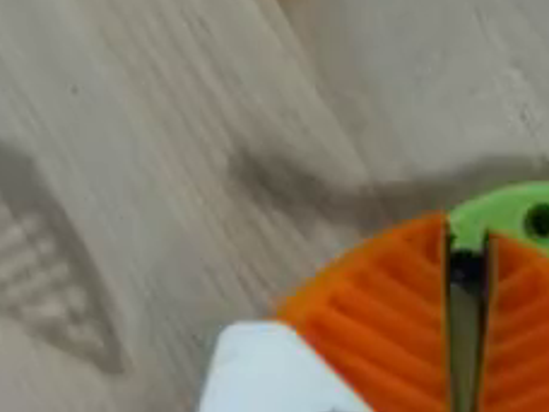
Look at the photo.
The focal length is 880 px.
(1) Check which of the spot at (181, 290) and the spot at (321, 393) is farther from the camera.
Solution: spot at (181, 290)
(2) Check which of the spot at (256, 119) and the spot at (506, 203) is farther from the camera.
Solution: spot at (256, 119)
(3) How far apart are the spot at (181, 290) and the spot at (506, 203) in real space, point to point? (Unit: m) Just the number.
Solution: 0.092
